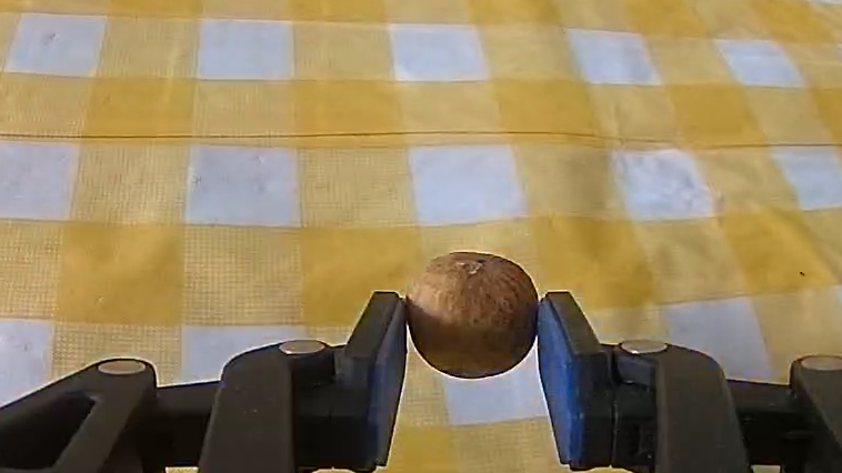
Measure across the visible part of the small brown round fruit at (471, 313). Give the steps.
True size ≈ 2.2 cm
Endpoints: (471, 252), (471, 378)
Size in pixels = 378 - 252 = 126 px
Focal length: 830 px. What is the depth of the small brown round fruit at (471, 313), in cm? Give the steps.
Distance = focal length * true size / size in pixels = 830 * 2.2 / 126 = 14.5 cm
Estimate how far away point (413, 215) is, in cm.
22.6
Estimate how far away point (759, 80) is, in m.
0.300
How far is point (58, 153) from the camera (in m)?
0.213
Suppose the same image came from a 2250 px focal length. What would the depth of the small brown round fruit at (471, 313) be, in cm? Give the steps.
Distance = focal length * true size / size in pixels = 2250 * 2.2 / 126 = 39.3 cm
